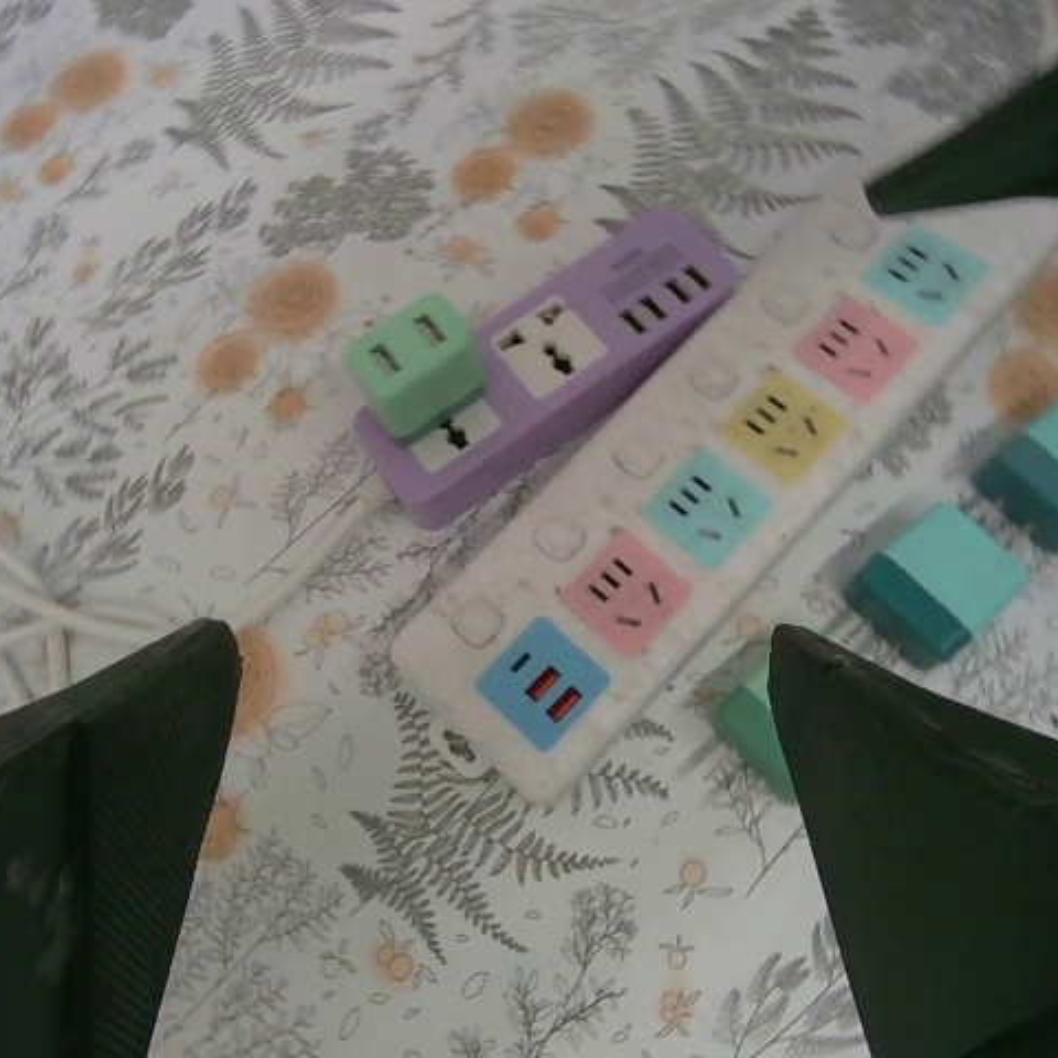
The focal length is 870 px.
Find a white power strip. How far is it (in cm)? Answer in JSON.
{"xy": [721, 497], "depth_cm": 30.5}
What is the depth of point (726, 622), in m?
0.320
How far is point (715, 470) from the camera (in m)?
0.309
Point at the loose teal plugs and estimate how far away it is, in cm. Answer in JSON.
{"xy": [942, 578], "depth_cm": 28.9}
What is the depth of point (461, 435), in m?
0.326
